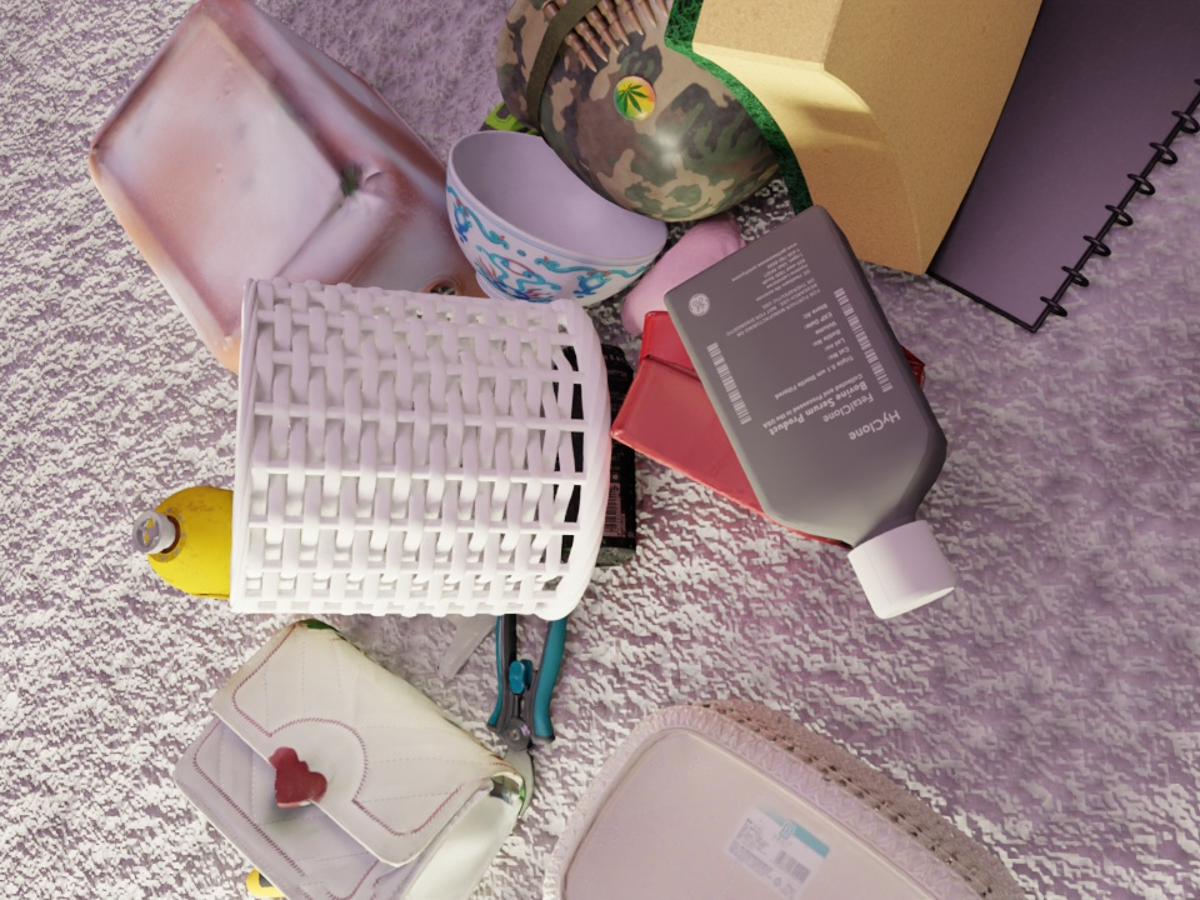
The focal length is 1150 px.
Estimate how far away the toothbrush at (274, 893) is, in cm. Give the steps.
Edges: (245, 890), (481, 877)
True span across the line of sight ≈ 15.7 cm
Span in the image = √((481 − 245)² + (890 − 877)²) = 236 px
Distance = focal length × true span ÷ span in the image = 1150 × 15.7 ÷ 236 = 76.5 cm
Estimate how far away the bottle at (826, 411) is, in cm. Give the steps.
Edges: (742, 247), (922, 606)
True span across the line of sight ≈ 17.8 cm
Span in the image = √((922 − 742)² + (606 − 247)²) = 402 px
Distance = focal length × true span ÷ span in the image = 1150 × 17.8 ÷ 402 = 50.9 cm
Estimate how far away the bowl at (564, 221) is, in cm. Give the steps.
Edges: (451, 224), (666, 225)
True span across the line of sight ≈ 13.7 cm
Span in the image = √((666 − 451)² + (225 − 224)²) = 215 px
Distance = focal length × true span ÷ span in the image = 1150 × 13.7 ÷ 215 = 73.3 cm
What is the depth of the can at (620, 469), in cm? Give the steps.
Edges: (603, 343), (603, 567)
True span across the line of sight ≈ 14.1 cm
Span in the image = 567 − 343 = 224 px
Distance = focal length × true span ÷ span in the image = 1150 × 14.1 ÷ 224 = 72.4 cm
